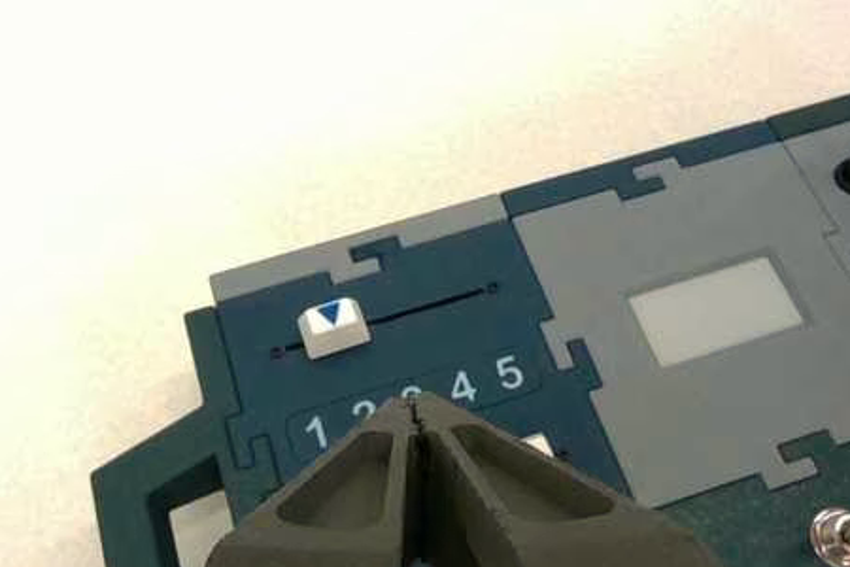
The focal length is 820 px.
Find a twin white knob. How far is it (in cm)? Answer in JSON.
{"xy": [335, 324], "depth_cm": 23.6}
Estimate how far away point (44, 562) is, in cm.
30.8
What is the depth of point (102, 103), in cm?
39.7
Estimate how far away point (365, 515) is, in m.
0.092
